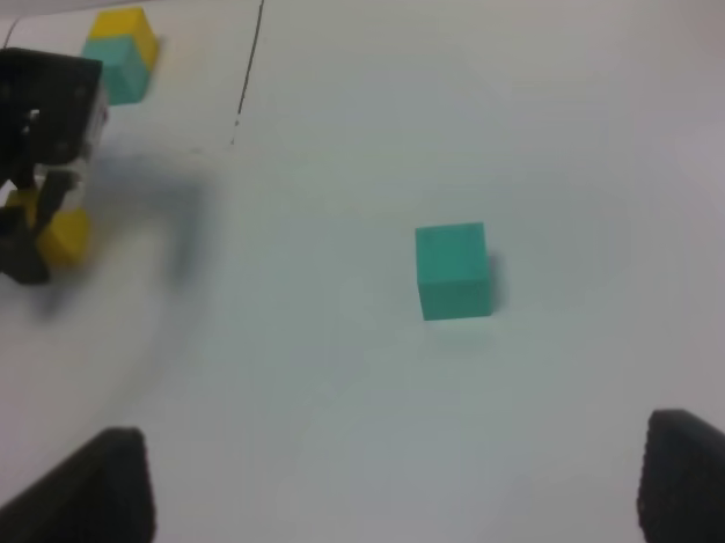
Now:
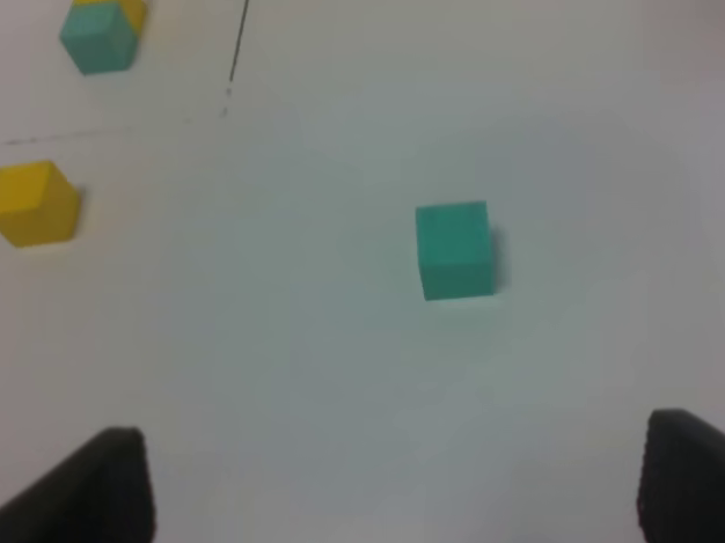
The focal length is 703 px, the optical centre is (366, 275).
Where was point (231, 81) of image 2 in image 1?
[239, 113]
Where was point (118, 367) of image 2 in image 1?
[119, 382]
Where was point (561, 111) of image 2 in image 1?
[557, 144]
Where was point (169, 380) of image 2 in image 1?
[169, 394]
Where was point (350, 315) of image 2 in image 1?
[349, 333]
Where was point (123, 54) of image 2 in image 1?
[136, 88]
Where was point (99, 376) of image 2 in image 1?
[99, 390]
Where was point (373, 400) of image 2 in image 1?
[370, 415]
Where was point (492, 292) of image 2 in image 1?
[490, 312]
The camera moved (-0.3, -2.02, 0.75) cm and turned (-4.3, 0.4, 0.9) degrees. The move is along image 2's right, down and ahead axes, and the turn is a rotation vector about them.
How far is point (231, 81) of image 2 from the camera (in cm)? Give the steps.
Match in image 1: (239, 113)
Lens distortion: small
Without the rotation = (239, 113) rotated by (4.3, -0.4, -0.9) degrees = (228, 58)
Parallax in y = 58 - 81 = -23 px
Pixels from centre = 58 - 275 = -217 px
Depth = (focal length * move down - pixels from centre * move ahead) / parallax = (703 * (-2.02) - (-217) * 0.75) / (-23) = (-1420.06 - (-162.75)) / (-23) = -1257.31 / (-23) = 54.7 cm
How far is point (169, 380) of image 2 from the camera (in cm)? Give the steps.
Match in image 1: (169, 394)
Lens distortion: small
Without the rotation = (169, 394) rotated by (4.3, -0.4, -0.9) degrees = (167, 344)
Parallax in y = 344 - 380 = -36 px
Pixels from centre = 344 - 275 = 69 px
Depth = (focal length * move down - pixels from centre * move ahead) / parallax = (703 * (-2.02) - 69 * 0.75) / (-36) = (-1420.06 - 51.75) / (-36) = -1471.81 / (-36) = 40.9 cm
